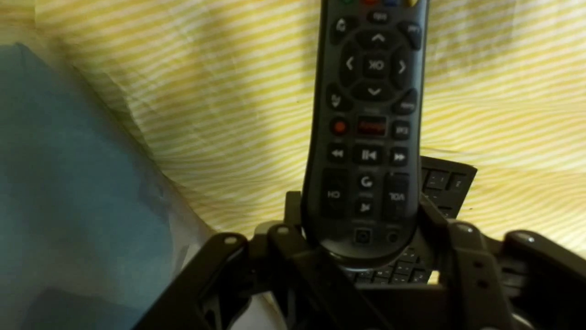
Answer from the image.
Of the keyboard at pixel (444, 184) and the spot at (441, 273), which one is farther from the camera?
the keyboard at pixel (444, 184)
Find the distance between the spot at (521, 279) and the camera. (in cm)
11.5 centimeters
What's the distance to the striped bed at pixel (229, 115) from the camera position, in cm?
27.1 centimeters
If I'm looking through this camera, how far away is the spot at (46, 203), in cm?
26.2 centimeters
